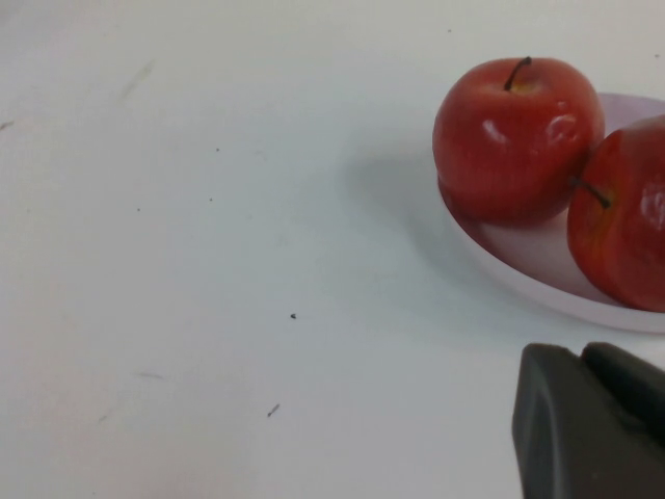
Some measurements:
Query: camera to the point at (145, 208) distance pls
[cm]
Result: 36.3 cm
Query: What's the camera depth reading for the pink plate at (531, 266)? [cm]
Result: 30.5 cm
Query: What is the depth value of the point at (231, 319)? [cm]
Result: 29.4 cm
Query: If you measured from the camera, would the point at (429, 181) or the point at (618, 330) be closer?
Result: the point at (618, 330)
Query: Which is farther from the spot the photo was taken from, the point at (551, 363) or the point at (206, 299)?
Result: the point at (206, 299)
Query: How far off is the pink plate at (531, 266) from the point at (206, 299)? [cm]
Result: 15.8 cm
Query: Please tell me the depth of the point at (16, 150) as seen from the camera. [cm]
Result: 41.6 cm
